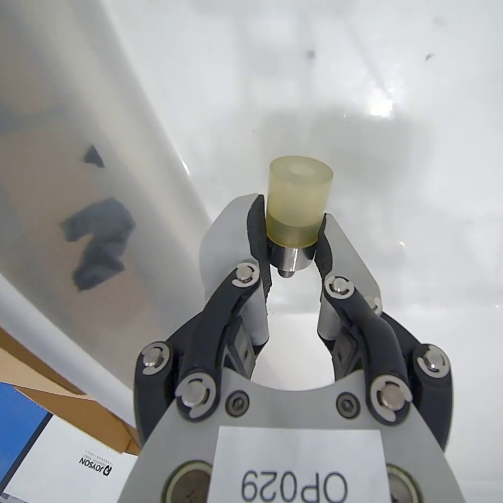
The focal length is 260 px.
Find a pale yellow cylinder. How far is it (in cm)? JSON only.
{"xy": [299, 181], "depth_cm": 10.1}
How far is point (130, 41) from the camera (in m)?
0.112
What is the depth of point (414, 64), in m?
0.102
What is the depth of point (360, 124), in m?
0.117
